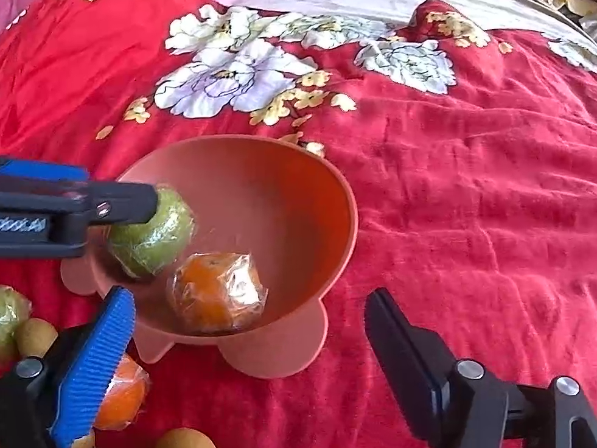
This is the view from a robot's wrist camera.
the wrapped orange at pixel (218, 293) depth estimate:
159 millimeters.
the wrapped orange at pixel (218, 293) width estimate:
44 millimeters.
